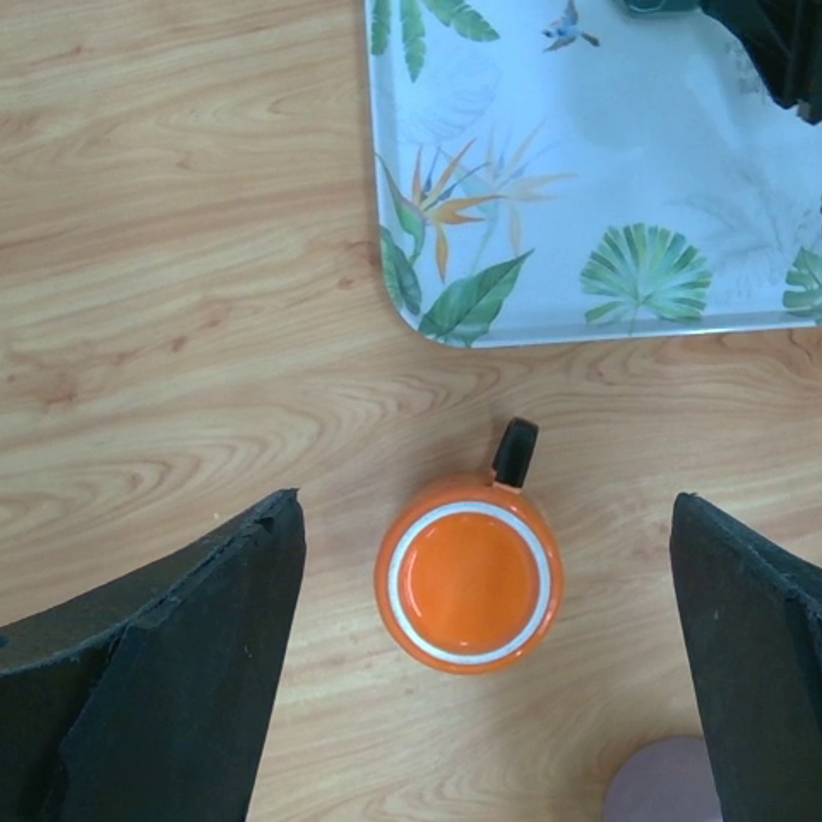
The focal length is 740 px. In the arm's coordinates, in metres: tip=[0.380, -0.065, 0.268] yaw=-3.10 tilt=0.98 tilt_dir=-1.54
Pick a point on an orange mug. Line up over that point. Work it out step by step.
Orange mug: at (466, 572)
Going straight down, the gripper lands at: (478, 493)
Offset right in the picture ≈ -0.004 m
Offset up in the picture ≈ -0.034 m
Picture right, in the arm's axes = (cos(yaw), sin(yaw)) = (cos(-3.10), sin(-3.10)) = (-0.999, -0.042)
Picture up, in the arm's axes = (-sin(yaw), cos(yaw)) = (0.042, -0.999)
Move = offset right × picture right + offset up × picture up = -0.004 × (-0.999, -0.042) + (-0.034) × (0.042, -0.999) = (0.003, 0.034) m
Target = tip + move = (0.380, -0.065) + (0.003, 0.034) = (0.383, -0.031) m
Length of the move = √(0.003² + 0.034²) = 0.034 m
Lined up before moving (within 0.02 m)? 0.034 ≥ 0.02, so no
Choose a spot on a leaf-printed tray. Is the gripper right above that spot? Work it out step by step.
Leaf-printed tray: at (613, 201)
Going straight down, the gripper lands at: (478, 493)
Offset right in the picture ≈ 0.073 m
Offset up in the picture ≈ 0.161 m
Picture right, in the arm's axes = (cos(yaw), sin(yaw)) = (cos(-3.10), sin(-3.10)) = (-0.999, -0.042)
Picture up, in the arm's axes = (-sin(yaw), cos(yaw)) = (0.042, -0.999)
Move = offset right × picture right + offset up × picture up = 0.073 × (-0.999, -0.042) + 0.161 × (0.042, -0.999) = (-0.066, -0.164) m
Target = tip + move = (0.380, -0.065) + (-0.066, -0.164) = (0.314, -0.229) m
Length of the move = √((-0.066)² + (-0.164)²) = 0.177 m
Lined up (within 0.02 m)? 0.177 ≥ 0.02, so no
